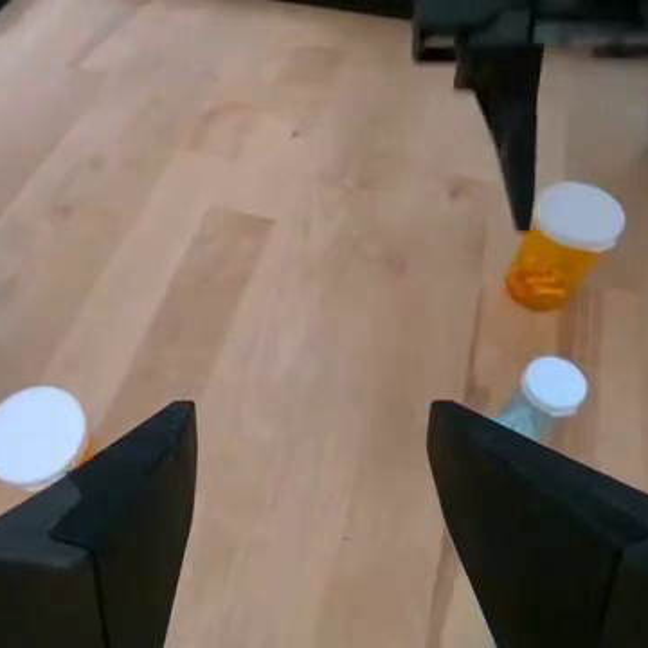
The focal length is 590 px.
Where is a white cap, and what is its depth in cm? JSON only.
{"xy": [578, 207], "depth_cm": 31.1}
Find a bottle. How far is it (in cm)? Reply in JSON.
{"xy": [549, 396], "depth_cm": 25.4}
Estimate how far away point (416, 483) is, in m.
0.296
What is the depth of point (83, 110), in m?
0.480
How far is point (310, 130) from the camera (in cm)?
45.8
